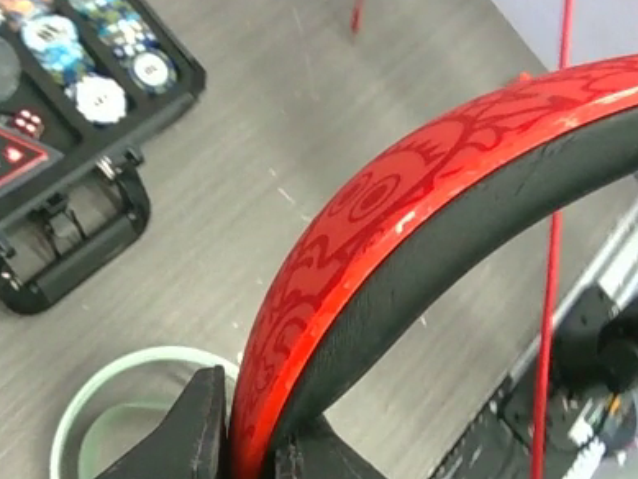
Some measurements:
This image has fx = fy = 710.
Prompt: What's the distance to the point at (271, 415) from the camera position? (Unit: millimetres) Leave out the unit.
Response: 96

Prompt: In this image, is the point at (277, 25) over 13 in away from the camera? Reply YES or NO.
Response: YES.

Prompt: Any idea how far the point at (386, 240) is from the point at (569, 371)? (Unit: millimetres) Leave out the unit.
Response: 660

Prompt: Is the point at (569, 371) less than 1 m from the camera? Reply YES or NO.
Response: YES.

